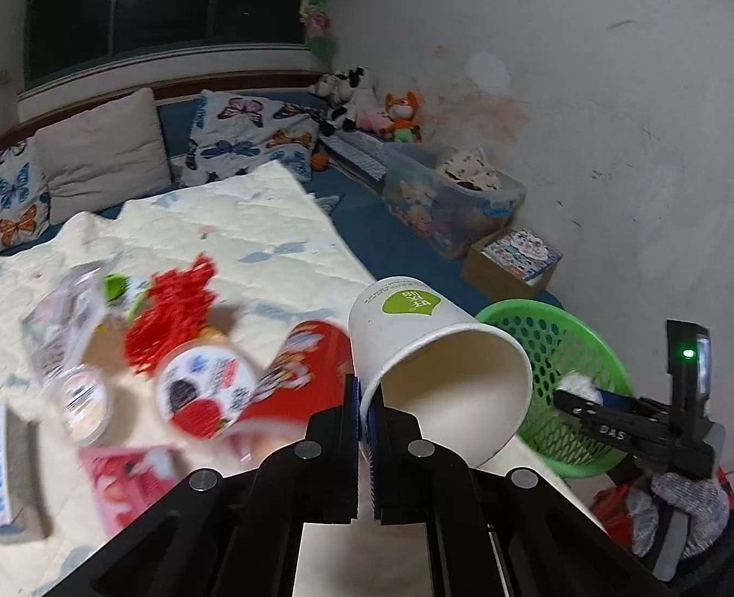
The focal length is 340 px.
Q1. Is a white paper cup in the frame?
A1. yes

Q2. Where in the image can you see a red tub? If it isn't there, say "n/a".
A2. (299, 371)

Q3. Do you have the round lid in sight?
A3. yes

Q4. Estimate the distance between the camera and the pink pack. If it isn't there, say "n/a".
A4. 14.3cm

